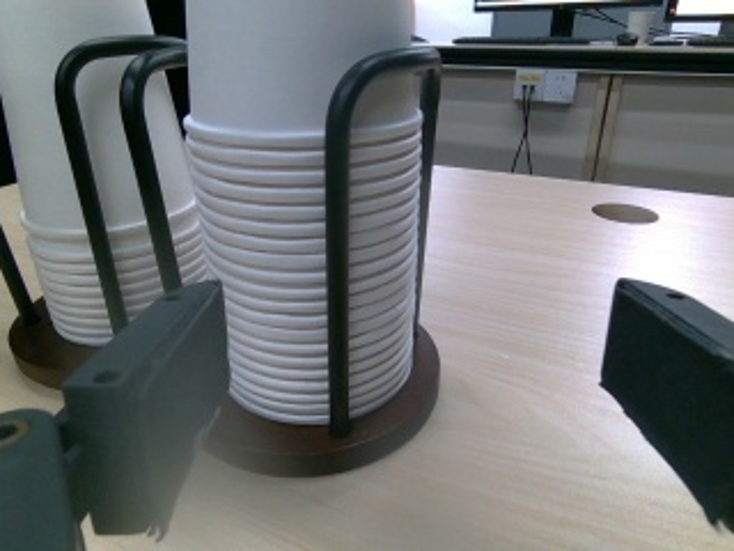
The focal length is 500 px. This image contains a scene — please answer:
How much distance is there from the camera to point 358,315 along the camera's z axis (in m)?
0.157

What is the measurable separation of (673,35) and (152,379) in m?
1.907

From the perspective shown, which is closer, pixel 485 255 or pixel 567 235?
pixel 485 255

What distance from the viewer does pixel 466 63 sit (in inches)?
59.20

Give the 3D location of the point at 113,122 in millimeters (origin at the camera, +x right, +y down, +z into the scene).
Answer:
(-94, -57, 184)

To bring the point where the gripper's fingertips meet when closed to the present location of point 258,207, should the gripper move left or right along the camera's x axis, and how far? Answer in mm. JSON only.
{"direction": "left", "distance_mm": 40}

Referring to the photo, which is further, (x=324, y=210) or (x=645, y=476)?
(x=645, y=476)

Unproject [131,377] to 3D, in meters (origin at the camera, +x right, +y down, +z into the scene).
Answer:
(-0.033, 0.014, 0.070)

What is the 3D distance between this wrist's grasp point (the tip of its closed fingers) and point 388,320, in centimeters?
5.5

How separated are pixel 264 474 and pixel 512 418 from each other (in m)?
0.094

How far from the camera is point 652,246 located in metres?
0.332

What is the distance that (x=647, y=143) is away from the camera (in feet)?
4.653

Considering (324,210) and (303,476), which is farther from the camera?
(303,476)

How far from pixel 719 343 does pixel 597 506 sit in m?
0.113

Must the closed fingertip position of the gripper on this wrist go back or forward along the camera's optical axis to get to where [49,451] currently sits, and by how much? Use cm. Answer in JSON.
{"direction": "back", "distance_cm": 5.2}

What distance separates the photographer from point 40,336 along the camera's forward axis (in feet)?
0.730

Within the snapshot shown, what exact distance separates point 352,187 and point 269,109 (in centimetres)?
3.0

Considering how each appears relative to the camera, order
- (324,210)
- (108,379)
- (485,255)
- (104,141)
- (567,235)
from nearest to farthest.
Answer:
(108,379) → (324,210) → (104,141) → (485,255) → (567,235)

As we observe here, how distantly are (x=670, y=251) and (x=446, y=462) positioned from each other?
248mm

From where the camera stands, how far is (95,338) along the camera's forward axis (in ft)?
0.683

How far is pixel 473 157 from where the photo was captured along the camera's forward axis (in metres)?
1.675

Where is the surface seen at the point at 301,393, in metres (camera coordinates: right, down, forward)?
(-0.021, 0.039, 0.164)

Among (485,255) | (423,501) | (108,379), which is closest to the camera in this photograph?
(108,379)

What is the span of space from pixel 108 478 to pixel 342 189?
85mm

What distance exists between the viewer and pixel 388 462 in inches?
6.73

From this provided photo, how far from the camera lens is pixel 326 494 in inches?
6.26

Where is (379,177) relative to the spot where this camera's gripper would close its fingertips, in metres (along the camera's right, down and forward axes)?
(-0.007, -0.036, 0.030)
